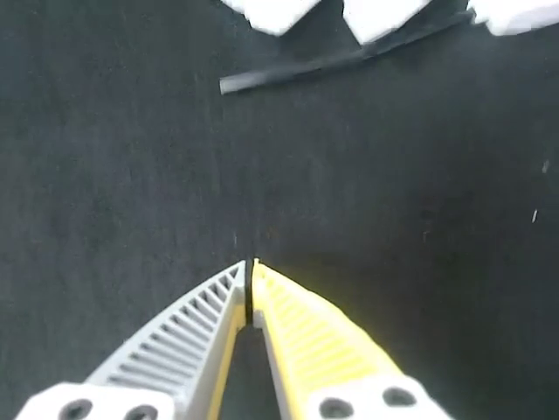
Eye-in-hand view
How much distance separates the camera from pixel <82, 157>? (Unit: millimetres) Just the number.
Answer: 172
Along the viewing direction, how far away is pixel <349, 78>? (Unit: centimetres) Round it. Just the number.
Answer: 19
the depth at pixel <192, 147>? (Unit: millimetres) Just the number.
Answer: 174
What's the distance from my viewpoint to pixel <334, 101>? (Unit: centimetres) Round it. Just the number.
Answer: 18
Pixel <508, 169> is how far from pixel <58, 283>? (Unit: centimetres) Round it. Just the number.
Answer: 19
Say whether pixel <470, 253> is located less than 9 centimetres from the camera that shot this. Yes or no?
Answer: no
